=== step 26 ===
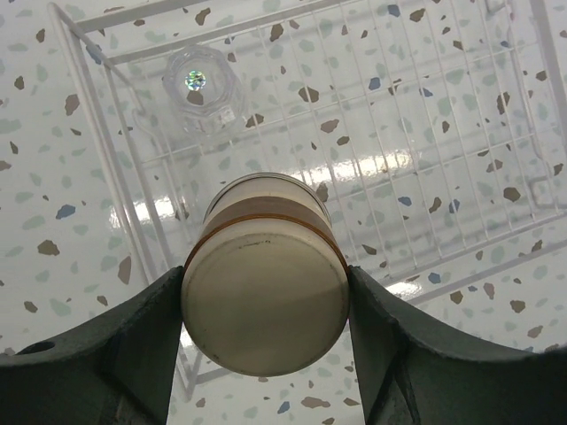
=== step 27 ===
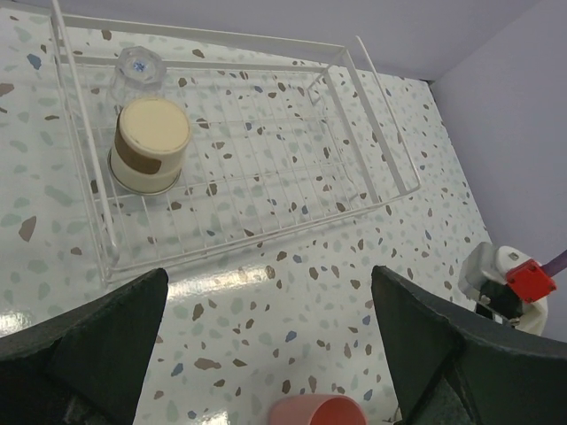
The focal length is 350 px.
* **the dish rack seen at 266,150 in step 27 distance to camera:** 540 mm
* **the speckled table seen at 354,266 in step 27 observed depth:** 550 mm
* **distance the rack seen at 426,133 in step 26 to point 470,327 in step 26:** 221 mm
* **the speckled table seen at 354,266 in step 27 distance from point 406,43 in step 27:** 499 mm
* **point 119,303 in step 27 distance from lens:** 103 mm
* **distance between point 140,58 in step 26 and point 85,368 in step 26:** 339 mm
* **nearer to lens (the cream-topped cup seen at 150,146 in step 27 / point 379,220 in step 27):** the cream-topped cup seen at 150,146 in step 27
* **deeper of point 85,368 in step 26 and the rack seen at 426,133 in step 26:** the rack seen at 426,133 in step 26
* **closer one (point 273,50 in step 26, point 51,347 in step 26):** point 51,347 in step 26
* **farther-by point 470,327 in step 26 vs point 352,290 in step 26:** 255 mm
